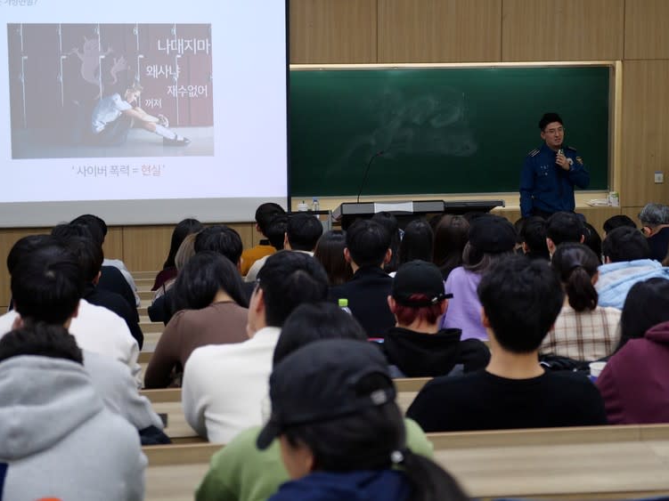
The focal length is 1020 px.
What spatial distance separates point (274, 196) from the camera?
8.57 m

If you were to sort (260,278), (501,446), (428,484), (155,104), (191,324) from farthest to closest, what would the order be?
(155,104)
(191,324)
(260,278)
(501,446)
(428,484)

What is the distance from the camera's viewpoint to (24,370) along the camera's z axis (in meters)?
1.90

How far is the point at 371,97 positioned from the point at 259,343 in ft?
21.7

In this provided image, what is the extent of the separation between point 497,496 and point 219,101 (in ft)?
22.0

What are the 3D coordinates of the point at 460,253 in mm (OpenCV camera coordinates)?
(665, 14, 5340)

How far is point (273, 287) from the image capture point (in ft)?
8.87

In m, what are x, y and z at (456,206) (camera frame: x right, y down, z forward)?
(0.88, -0.32, 7.35)

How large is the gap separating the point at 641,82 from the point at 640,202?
108 centimetres

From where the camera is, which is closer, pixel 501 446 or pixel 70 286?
pixel 501 446

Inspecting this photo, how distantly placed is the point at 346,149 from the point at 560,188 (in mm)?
1982

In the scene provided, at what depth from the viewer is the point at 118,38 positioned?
828 cm

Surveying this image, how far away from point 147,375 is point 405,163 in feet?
19.6

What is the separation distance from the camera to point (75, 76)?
829cm

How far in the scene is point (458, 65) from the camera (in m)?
8.95

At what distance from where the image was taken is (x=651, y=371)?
2.84 metres

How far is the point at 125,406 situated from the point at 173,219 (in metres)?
6.11

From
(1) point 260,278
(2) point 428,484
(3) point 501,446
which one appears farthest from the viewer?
(1) point 260,278

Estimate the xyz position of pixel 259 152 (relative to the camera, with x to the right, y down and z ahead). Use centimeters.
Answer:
(-63, -82, 851)

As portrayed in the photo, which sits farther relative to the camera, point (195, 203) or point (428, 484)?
point (195, 203)

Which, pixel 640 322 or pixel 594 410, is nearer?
pixel 594 410

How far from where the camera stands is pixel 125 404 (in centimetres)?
253

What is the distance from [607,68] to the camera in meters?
9.20
